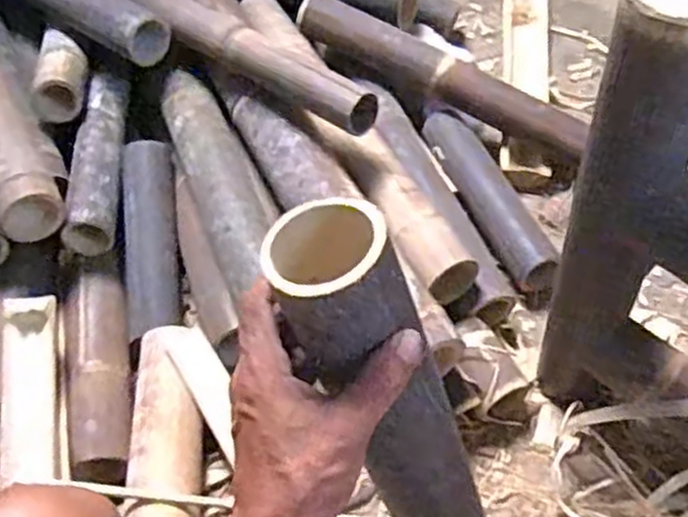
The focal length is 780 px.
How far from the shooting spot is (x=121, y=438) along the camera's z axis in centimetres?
78.4

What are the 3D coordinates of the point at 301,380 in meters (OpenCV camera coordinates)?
(-0.022, 0.063, 0.404)

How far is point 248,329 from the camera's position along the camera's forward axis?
41.7 cm

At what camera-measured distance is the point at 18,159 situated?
85.6 cm

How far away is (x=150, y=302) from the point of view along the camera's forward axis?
892 millimetres

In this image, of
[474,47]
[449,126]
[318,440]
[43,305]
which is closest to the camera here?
[318,440]

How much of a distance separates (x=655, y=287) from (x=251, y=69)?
0.534 metres

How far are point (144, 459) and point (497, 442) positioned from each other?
0.354 meters

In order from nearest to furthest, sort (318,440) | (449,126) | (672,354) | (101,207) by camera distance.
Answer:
(318,440)
(672,354)
(101,207)
(449,126)

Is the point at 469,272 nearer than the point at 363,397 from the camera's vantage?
No

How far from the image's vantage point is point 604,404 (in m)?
0.722

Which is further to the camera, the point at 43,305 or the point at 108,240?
the point at 108,240

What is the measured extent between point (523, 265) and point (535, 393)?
0.496 ft

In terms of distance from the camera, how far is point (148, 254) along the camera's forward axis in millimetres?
902

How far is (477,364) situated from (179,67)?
20.62 inches

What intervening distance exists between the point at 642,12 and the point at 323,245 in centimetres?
23.0

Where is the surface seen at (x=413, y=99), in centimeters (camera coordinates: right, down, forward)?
(9.1, -20.9, 102.5)

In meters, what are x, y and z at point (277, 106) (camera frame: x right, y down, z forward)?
(-0.075, -0.172, 0.885)

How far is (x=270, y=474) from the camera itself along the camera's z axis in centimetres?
39.9

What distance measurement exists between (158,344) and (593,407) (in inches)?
18.08

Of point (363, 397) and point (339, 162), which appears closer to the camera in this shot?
point (363, 397)

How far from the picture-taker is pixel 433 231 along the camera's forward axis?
83.6cm

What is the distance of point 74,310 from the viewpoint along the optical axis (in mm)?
868
